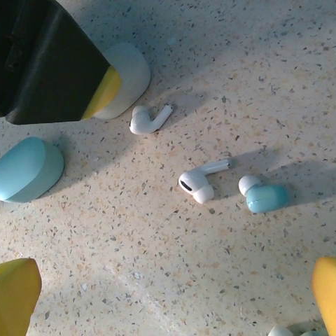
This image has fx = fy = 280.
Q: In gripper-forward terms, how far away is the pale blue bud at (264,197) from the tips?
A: 5.4 cm
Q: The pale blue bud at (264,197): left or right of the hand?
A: right
